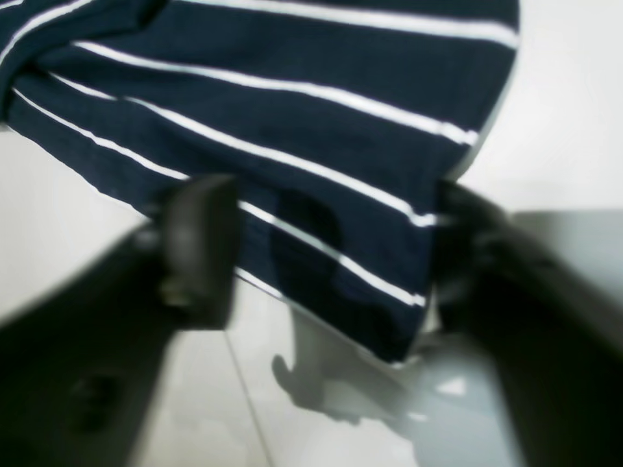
Guess how far the spot at <10, 163> is from the lens. Tell me briefly.

Its depth is about 0.226 m.

From the camera's point of view, is the spot at <534, 76> or the spot at <250, 58> farther away? Tell me briefly.

The spot at <250, 58>.

distance from camera to the spot at <402, 245>? Tell me briefly.

Close to 0.108 m.

Depth of the spot at <310, 305> minus depth of the spot at <509, 185>? Tell me briefly.

By about 0.025 m.

Checking: how far is the spot at <243, 346> from my camera right now? Tell me briefly.

The camera is 0.161 m from the spot at <243, 346>.

How far are the spot at <243, 346> and the spot at <534, 76> from each other? Tell me briefly.

About 0.148 m, straight-line.

